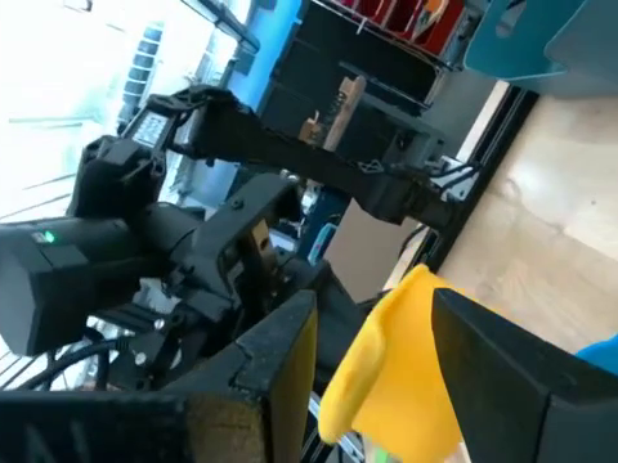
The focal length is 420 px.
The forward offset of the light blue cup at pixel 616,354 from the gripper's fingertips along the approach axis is 10.5 cm.
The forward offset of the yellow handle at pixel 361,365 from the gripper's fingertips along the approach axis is 2.6 cm.
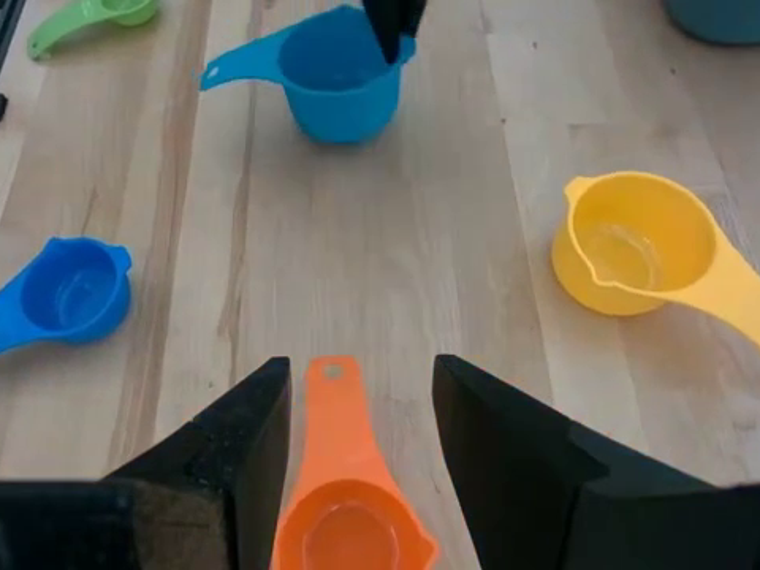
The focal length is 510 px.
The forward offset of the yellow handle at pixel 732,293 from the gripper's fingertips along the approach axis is 14.9 cm.
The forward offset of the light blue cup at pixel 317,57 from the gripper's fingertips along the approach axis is 29.6 cm.
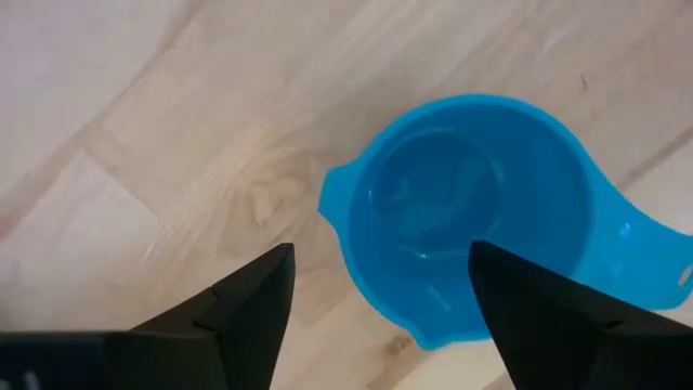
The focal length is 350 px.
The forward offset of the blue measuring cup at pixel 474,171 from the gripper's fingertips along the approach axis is 5.8 cm.
